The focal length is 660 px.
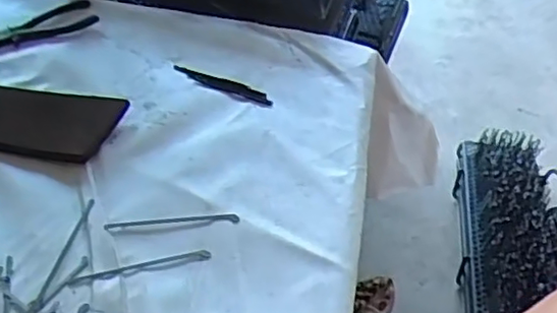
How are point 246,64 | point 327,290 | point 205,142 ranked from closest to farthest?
1. point 327,290
2. point 205,142
3. point 246,64

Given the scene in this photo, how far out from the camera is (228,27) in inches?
31.17

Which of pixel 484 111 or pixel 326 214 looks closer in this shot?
pixel 326 214

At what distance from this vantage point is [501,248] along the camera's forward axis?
1.074m

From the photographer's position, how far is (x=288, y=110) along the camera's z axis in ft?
2.199

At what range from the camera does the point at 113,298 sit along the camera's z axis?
1.653ft

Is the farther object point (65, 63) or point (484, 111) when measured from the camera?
point (484, 111)

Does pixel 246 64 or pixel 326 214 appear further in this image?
pixel 246 64

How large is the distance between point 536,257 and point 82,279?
0.792 metres

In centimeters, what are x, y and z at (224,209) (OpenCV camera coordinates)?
(-4.6, 4.6, 56.5)

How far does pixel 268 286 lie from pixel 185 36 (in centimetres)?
37.3

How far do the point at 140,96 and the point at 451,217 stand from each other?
2.598ft

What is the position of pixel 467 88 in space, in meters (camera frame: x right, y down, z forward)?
(0.470, -0.168, 1.635)

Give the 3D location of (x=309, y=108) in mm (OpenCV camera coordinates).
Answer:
(31, -49, 665)

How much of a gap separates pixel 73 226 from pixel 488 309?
0.706 m

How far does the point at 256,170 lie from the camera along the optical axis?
60.4 centimetres

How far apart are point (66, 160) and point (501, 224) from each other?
781 mm

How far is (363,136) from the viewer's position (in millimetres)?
644

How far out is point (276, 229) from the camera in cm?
55.1

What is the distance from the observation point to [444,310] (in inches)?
44.78

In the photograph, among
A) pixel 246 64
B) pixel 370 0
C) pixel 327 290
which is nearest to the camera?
pixel 327 290

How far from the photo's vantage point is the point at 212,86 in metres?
0.707

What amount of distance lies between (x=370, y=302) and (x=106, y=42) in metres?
0.642
